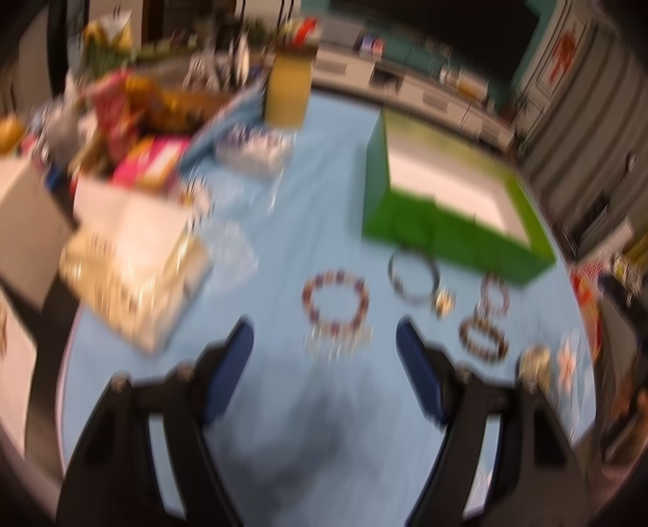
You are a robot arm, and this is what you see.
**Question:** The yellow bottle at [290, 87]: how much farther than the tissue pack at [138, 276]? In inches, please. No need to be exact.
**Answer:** 7 inches.

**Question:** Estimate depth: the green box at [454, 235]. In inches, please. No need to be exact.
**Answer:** 9 inches.

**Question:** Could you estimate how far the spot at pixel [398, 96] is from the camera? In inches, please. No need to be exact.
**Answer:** 59 inches.

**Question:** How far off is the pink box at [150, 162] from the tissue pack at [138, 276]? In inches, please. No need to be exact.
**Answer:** 4 inches.

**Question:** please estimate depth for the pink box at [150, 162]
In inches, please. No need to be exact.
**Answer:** 7 inches.

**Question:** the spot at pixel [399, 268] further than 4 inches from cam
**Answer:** Yep.

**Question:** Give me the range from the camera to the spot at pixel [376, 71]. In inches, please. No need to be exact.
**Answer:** 56 inches.

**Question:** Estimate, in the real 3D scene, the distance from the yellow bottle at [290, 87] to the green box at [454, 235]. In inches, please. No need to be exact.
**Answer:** 12 inches.

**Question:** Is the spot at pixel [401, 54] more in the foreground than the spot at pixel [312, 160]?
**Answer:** Nope.

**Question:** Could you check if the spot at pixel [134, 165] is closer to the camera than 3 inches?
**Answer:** Nope.

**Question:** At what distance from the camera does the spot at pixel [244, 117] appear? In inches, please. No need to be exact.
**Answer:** 11 inches.

